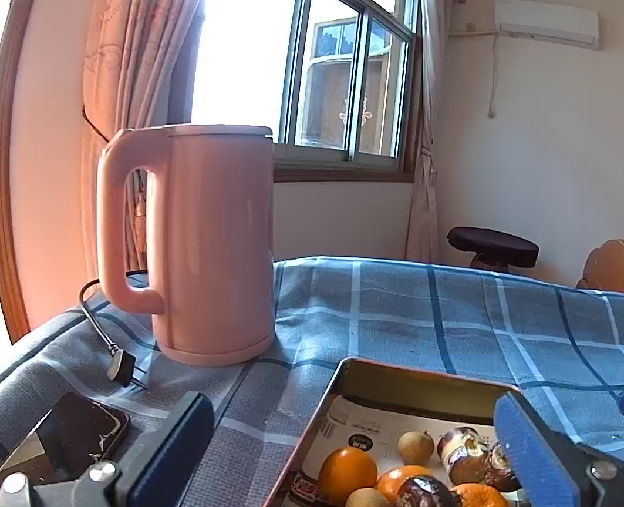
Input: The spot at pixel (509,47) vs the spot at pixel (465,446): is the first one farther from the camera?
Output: Yep.
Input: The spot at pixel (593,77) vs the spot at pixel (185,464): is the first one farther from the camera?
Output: Yep.
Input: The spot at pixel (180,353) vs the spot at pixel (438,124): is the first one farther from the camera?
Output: Nope.
